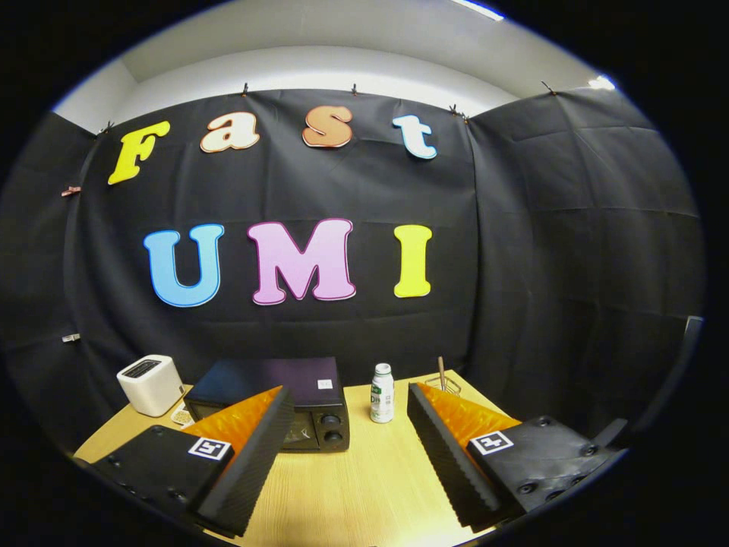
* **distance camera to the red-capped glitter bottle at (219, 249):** Not found
* **small square black-and-white marker tag position in the image:** (209, 448)
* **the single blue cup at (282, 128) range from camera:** Not in view
